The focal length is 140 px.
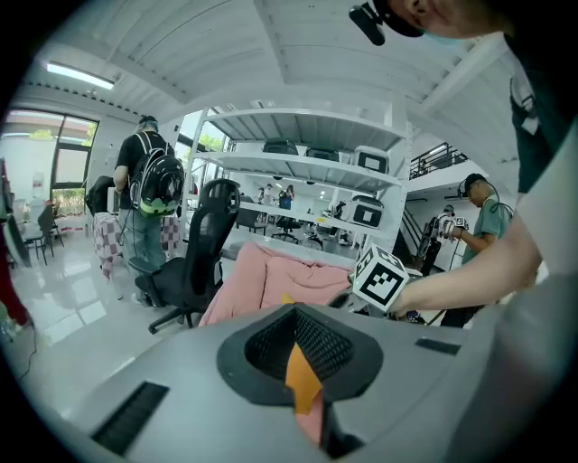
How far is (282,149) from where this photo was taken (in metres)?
1.113

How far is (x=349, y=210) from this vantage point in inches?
42.87

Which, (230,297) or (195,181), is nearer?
(230,297)

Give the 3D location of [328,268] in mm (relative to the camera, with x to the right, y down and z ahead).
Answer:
(159, 151, 562)

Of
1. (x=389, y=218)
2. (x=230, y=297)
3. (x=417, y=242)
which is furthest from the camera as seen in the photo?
(x=417, y=242)

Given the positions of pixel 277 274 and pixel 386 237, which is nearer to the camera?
pixel 277 274

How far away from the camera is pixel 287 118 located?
1003 mm

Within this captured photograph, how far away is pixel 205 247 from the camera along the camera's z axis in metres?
0.682

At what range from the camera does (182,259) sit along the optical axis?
1.019 meters

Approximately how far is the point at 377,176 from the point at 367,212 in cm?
30.1

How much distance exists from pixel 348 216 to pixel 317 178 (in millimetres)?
600

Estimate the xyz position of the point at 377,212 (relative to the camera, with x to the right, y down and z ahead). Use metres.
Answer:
(0.719, -0.168, 1.025)

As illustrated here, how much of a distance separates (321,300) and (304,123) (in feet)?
4.468

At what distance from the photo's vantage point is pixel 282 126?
113.5 cm

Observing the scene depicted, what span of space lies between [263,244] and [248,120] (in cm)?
127.3

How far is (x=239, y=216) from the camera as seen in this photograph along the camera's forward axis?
6.354 ft

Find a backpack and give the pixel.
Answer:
[149,191]

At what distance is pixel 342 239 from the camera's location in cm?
420.1
